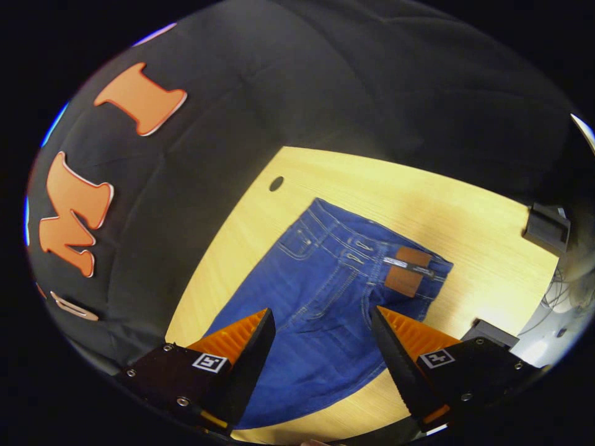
[request] How far back from the lens is pixel (224, 343)?
[A] 9 cm [B] 4 cm
[reply] A
[request] Compare the worktop at pixel (463, 210) with pixel (294, 319): which one is closer to the camera?
[A] pixel (294, 319) [B] the worktop at pixel (463, 210)
[reply] B
[request] What is the distance between the camera and pixel (296, 365)?
[A] 4 cm [B] 23 cm [C] 8 cm [D] 13 cm
[reply] B
[request] Camera distance of pixel (291, 195)?
[A] 186 cm [B] 94 cm [C] 48 cm
[reply] C
[request] what depth is pixel (312, 295) at
[A] 28 cm [B] 55 cm [C] 14 cm
[reply] A
